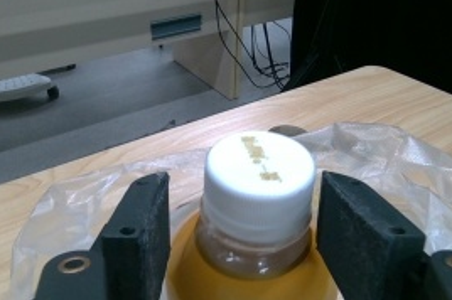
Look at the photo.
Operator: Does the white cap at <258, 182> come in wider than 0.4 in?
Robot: Yes
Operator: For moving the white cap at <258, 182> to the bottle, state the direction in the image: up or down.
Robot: Down
